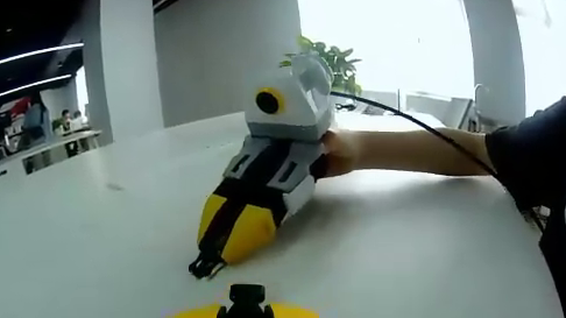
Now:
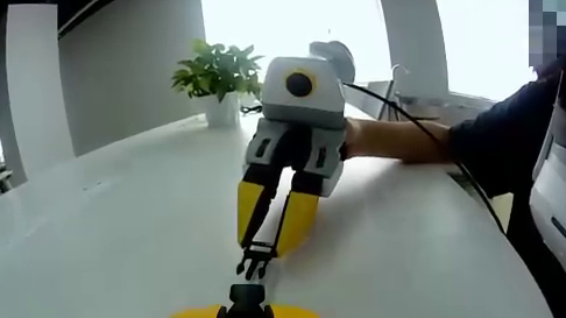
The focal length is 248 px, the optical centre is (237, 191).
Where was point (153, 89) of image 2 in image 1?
[247, 72]
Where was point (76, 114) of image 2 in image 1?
[167, 87]
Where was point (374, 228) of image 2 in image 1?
[437, 201]
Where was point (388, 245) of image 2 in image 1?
[445, 211]
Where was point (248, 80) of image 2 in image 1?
[346, 80]
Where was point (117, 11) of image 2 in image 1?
out of view
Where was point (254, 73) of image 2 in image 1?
[351, 75]
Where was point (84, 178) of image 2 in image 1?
[197, 141]
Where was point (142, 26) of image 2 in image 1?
[238, 11]
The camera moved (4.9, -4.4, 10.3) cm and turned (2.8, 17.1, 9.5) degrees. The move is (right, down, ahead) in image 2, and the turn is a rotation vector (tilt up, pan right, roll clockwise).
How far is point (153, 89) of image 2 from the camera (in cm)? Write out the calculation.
Same point in image 1: (247, 72)
Lens distortion: too large to triangulate
Depth by eye ≈ 232.3 cm
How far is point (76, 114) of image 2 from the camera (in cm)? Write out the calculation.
Same point in image 1: (167, 87)
Lens distortion: too large to triangulate
Depth by eye ≈ 274.9 cm
